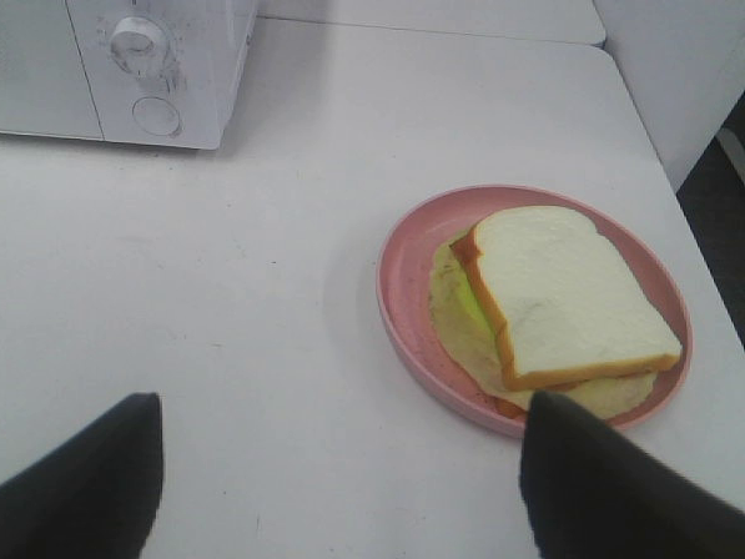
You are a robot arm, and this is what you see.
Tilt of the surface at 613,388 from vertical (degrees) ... 61
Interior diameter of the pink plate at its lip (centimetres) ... 19.5
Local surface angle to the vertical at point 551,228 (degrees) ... 88
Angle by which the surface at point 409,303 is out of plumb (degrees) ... 86
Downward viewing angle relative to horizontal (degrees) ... 50
